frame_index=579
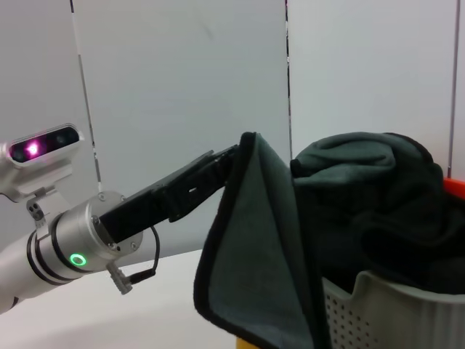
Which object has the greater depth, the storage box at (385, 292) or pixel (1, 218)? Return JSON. {"value": "pixel (1, 218)"}
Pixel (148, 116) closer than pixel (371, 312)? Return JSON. {"value": false}
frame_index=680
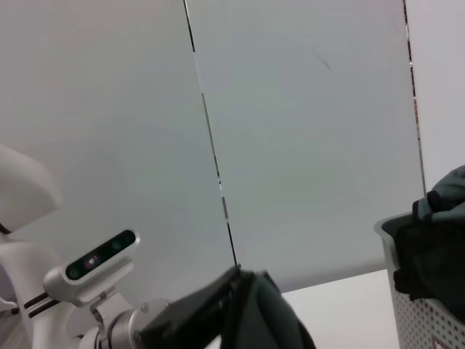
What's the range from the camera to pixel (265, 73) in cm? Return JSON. {"value_cm": 79.3}
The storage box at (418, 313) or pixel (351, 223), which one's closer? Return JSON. {"value": "storage box at (418, 313)"}
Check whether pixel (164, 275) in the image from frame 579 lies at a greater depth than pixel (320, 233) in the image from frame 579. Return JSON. {"value": true}
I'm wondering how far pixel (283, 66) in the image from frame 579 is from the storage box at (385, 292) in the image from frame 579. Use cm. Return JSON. {"value_cm": 61.8}
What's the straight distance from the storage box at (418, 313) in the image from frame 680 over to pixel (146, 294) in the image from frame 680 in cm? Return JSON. {"value_cm": 51.0}
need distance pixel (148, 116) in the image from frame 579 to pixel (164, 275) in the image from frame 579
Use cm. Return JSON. {"value_cm": 28.5}
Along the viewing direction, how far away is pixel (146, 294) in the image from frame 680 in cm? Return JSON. {"value_cm": 82.5}
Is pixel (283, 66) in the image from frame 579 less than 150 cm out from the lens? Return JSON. {"value": true}
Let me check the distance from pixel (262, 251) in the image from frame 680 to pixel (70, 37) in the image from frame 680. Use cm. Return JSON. {"value_cm": 50.9}
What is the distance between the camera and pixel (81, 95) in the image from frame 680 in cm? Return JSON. {"value_cm": 75.1}
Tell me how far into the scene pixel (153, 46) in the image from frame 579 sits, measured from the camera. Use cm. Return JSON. {"value_cm": 77.9}
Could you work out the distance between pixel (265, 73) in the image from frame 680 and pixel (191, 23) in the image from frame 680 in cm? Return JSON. {"value_cm": 15.5}
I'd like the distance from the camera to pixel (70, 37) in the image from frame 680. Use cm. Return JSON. {"value_cm": 73.5}
